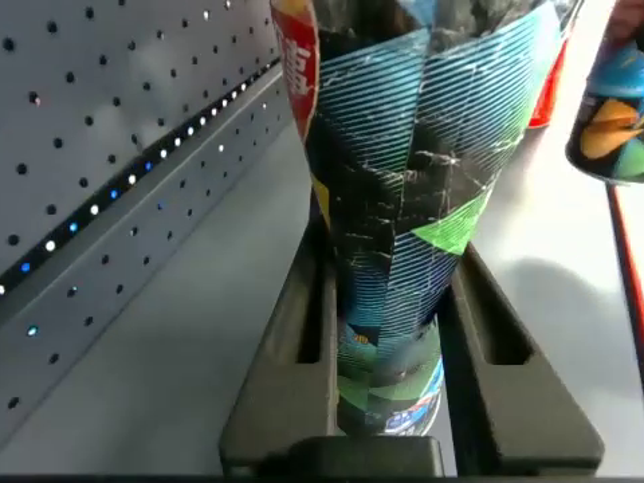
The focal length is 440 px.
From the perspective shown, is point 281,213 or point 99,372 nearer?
point 99,372

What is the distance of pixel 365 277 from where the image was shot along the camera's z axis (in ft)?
0.274

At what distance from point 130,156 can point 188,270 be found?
88 mm

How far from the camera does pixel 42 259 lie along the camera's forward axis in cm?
19.4

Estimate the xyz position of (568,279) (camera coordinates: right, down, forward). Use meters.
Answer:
(0.146, 0.023, 0.251)

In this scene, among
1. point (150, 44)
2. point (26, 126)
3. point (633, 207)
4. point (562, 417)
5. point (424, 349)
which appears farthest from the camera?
point (633, 207)

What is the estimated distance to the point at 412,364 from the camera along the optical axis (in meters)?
0.103

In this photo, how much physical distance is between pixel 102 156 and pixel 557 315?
0.246m

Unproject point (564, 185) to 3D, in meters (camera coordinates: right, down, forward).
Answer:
(0.187, -0.043, 0.328)

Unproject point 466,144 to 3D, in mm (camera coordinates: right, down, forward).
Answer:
(21, -14, 61)

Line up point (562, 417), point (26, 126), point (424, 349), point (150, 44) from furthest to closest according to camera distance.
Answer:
point (150, 44), point (26, 126), point (424, 349), point (562, 417)

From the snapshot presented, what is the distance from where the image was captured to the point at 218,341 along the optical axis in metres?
0.247

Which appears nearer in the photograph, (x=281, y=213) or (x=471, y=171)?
(x=471, y=171)

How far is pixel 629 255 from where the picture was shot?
0.867 feet

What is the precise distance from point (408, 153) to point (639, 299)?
0.812 ft

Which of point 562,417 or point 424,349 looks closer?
point 562,417

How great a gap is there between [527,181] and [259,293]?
0.740 ft

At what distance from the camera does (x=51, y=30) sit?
18.2 cm

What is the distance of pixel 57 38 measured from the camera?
0.604 ft

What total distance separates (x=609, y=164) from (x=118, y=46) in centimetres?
25.6

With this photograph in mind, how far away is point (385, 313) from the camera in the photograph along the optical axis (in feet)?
0.293

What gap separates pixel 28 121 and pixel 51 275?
2.54 inches

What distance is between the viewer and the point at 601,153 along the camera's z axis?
0.750 feet
